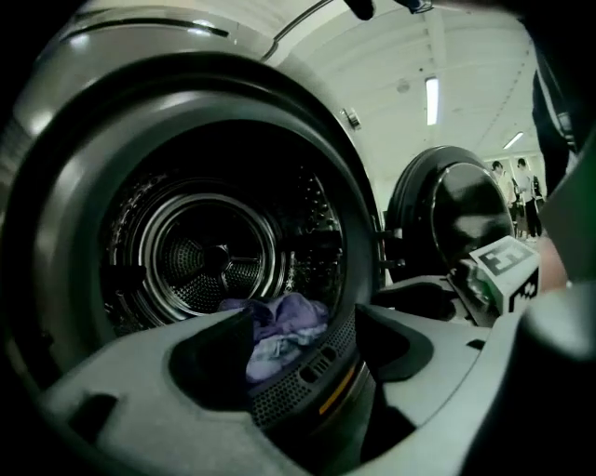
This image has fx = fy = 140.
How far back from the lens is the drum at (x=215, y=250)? 0.474 metres
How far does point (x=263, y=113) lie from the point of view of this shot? 0.101 metres
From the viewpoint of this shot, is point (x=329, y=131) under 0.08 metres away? No
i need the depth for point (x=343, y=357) 0.192 metres
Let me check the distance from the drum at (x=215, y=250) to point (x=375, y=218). 0.527 metres
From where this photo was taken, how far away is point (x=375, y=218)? 0.291 metres
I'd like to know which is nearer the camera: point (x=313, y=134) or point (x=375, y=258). Point (x=313, y=134)
